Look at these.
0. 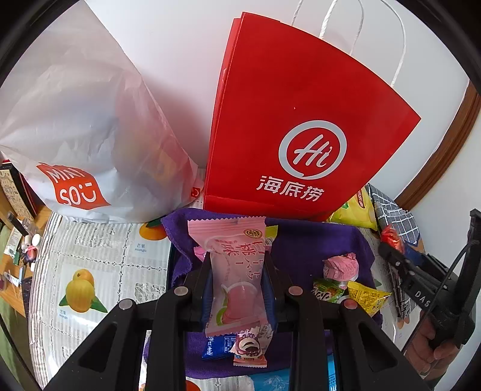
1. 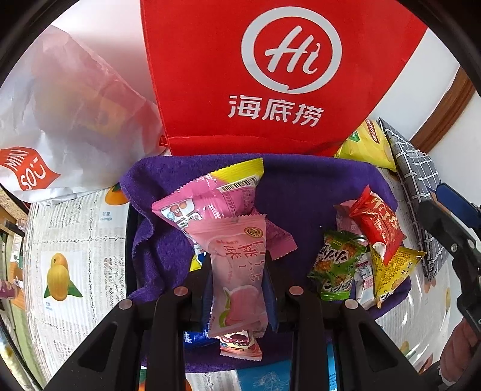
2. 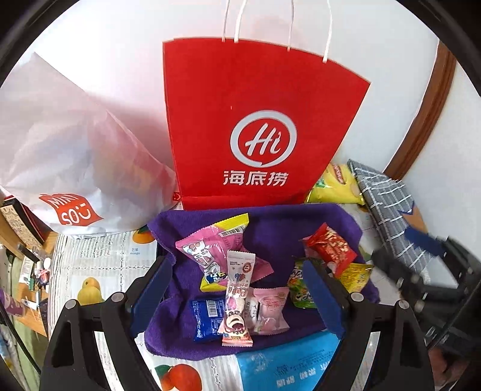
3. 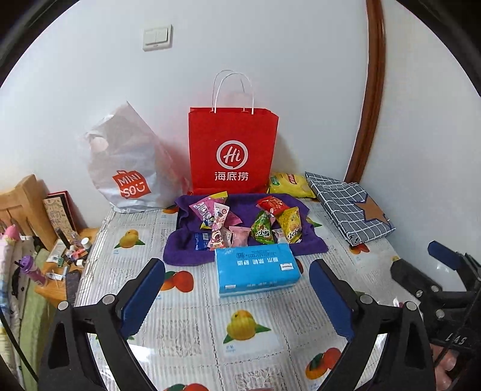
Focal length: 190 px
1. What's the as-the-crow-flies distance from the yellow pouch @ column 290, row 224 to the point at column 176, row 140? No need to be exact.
43 centimeters
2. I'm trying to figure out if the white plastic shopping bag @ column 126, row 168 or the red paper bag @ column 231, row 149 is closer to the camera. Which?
the white plastic shopping bag
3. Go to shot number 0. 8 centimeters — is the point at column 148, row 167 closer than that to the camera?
no
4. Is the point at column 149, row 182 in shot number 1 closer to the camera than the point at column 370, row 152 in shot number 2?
yes
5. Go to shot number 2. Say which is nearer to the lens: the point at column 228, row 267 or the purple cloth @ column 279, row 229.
the point at column 228, row 267
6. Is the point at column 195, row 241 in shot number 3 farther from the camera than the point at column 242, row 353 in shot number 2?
yes
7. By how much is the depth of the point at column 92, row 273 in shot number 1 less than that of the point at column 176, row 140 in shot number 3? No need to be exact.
39 centimeters
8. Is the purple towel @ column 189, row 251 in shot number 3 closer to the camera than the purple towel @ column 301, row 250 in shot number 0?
no
